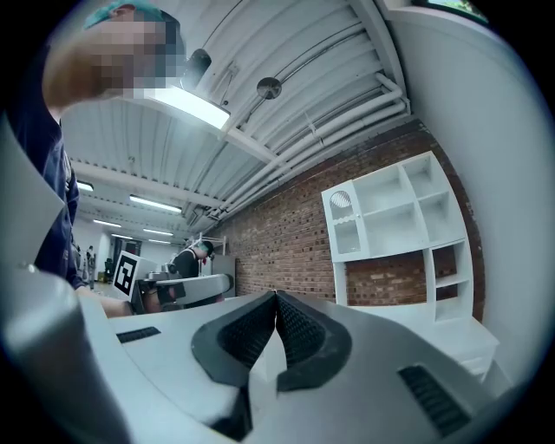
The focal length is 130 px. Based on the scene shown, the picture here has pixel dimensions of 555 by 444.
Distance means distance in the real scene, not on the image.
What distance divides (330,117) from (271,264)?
2.156 meters

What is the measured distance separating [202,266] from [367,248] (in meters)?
2.725

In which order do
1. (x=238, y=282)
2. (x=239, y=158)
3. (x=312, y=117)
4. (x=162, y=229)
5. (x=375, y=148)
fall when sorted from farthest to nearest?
(x=162, y=229) > (x=238, y=282) > (x=239, y=158) > (x=312, y=117) > (x=375, y=148)

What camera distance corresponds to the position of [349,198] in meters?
0.977

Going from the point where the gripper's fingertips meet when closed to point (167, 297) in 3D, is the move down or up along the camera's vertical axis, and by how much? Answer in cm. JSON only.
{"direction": "down", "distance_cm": 3.7}

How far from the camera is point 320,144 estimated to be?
130.2 cm

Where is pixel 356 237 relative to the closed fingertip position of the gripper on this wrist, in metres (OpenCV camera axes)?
(0.606, 0.048, 0.807)

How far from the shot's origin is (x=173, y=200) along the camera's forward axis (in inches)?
109.95

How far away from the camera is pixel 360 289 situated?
104.1 cm

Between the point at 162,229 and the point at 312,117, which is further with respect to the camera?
the point at 162,229

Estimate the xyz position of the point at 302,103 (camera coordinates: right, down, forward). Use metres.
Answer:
(0.266, -1.353, 1.152)

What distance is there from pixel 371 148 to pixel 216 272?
117.50 inches

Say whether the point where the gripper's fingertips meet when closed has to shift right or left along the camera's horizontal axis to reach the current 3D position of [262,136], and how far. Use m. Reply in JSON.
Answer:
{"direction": "left", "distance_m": 0.213}

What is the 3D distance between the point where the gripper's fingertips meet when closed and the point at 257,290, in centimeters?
221.0

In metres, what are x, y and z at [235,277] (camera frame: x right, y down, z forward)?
(-0.899, 1.110, 2.556)

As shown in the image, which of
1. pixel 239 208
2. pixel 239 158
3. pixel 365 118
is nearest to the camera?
pixel 365 118

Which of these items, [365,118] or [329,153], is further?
[329,153]

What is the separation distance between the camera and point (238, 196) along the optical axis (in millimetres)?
2294

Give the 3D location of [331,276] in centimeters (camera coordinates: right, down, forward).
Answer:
(56.1, 55.1, 127.5)

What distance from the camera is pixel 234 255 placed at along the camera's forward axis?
2.748 metres

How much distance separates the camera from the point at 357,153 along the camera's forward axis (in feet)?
4.175

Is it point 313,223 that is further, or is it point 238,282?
point 238,282

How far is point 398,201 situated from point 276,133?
1.604 meters

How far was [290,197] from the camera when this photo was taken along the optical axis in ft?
6.206

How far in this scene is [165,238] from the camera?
13.515 ft

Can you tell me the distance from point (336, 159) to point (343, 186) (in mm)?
657

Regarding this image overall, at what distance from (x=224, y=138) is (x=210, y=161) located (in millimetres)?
736
